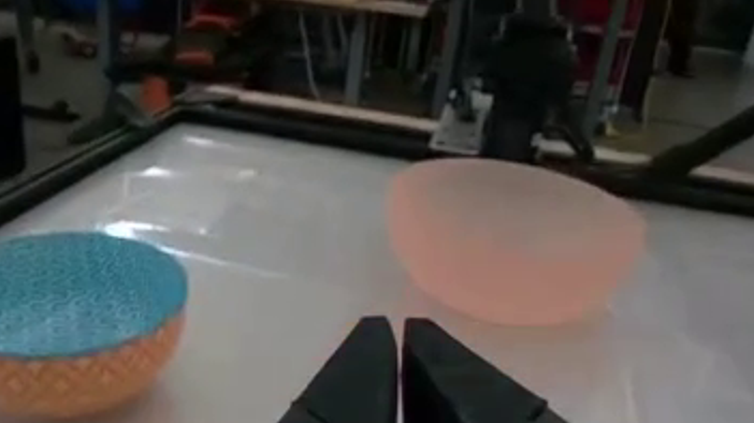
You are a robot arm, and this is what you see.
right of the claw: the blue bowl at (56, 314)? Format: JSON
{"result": false}
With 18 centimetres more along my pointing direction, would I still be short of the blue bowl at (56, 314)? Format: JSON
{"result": true}
